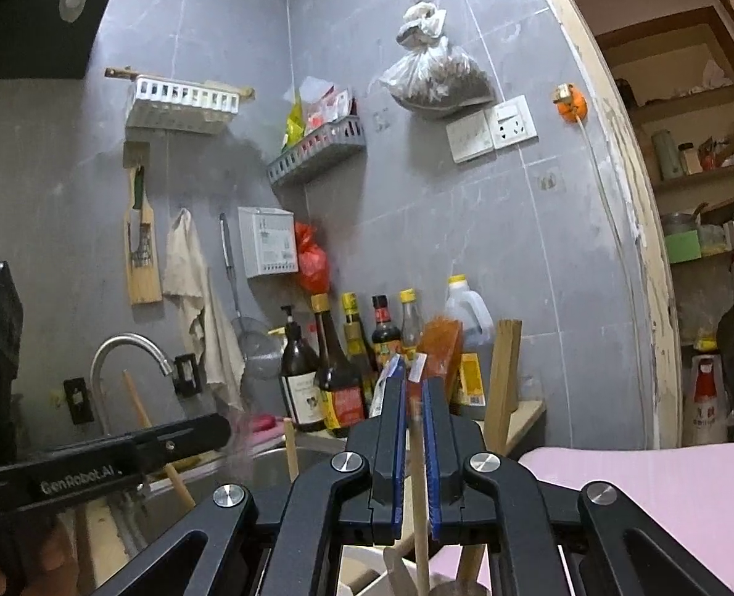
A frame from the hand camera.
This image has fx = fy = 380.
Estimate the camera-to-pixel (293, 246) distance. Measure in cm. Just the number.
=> 86.0
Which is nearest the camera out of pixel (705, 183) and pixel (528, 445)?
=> pixel (528, 445)
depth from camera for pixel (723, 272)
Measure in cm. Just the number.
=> 114.8
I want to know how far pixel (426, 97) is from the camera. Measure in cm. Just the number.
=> 61.4
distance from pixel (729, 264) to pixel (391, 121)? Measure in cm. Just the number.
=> 163.7
